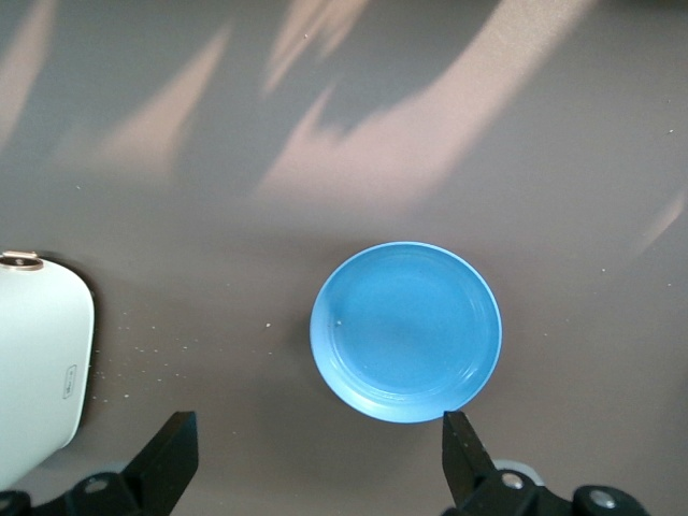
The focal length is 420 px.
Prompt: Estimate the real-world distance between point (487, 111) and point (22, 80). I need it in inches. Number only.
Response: 19.3

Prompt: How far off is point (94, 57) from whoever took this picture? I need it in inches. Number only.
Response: 17.1

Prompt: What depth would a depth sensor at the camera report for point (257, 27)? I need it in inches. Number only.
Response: 16.5

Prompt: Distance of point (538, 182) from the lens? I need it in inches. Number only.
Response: 16.8

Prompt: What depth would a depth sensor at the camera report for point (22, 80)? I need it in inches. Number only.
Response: 17.4

